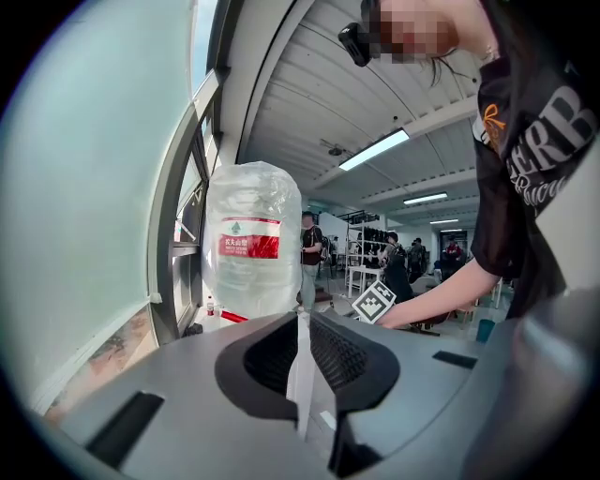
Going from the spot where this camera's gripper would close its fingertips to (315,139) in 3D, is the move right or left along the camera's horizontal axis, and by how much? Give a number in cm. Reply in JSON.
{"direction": "right", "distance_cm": 20.4}

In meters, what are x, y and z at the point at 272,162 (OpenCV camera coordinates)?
(-0.614, -1.630, 2.660)

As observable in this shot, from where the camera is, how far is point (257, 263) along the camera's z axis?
33.1cm

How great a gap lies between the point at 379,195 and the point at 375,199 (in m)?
0.153

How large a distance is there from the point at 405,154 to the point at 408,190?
4.436 ft

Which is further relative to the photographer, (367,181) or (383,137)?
(367,181)

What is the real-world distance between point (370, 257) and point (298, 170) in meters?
2.808

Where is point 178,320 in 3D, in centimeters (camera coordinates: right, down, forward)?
(-104.0, 66.3, 87.3)

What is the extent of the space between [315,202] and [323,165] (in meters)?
1.583

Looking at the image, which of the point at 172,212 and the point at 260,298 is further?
the point at 172,212

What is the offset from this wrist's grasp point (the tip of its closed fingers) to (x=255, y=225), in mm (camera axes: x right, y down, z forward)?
(-121, -93, 222)

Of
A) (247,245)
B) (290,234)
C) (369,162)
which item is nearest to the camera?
(247,245)

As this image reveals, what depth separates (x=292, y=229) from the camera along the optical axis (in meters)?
0.402

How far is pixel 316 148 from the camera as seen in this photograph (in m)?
2.191

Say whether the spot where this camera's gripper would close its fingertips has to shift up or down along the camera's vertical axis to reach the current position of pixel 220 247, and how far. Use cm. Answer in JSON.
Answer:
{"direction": "up", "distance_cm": 3.7}

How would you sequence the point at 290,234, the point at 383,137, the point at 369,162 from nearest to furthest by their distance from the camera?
the point at 290,234, the point at 383,137, the point at 369,162

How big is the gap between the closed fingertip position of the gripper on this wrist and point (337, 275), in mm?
4147

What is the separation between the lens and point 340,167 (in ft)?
7.102

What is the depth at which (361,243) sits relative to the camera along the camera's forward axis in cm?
362.5

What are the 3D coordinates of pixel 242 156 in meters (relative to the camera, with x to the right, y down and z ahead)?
(-1.046, -1.501, 2.150)

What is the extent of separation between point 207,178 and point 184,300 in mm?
1373

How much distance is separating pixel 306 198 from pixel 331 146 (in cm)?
194.4

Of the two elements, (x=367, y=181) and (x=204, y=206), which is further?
(x=367, y=181)

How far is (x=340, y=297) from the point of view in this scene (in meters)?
3.029

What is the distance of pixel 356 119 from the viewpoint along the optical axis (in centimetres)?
148.0

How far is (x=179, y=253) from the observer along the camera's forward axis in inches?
32.29

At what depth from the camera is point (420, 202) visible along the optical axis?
3.535 m
